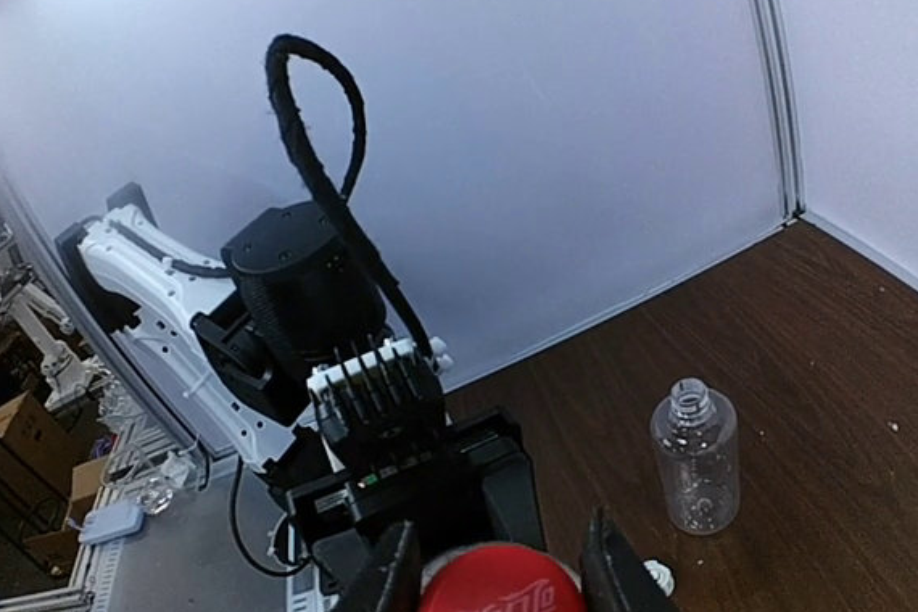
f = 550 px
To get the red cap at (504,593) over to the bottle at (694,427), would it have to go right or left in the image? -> right
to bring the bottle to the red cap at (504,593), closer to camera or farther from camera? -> closer
